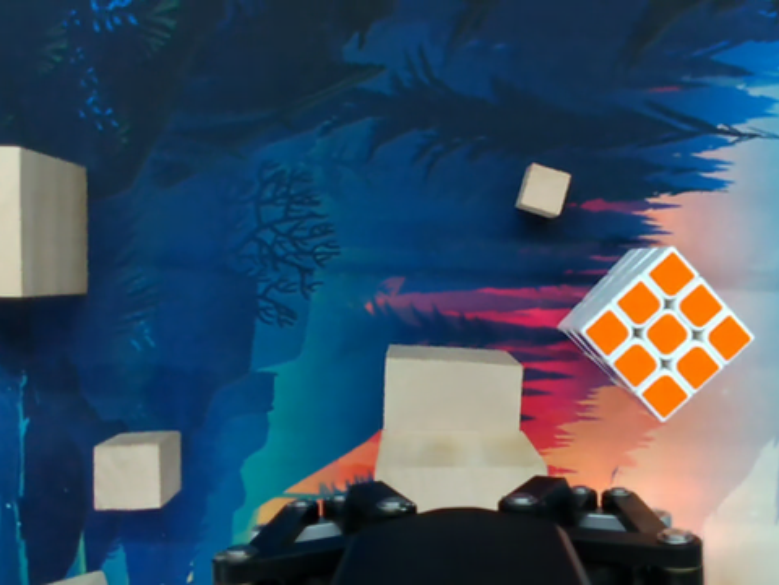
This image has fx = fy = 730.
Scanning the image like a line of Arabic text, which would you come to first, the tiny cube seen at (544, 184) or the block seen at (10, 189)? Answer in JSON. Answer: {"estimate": "the tiny cube"}
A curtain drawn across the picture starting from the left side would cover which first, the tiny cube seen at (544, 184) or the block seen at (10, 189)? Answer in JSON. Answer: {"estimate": "the block"}
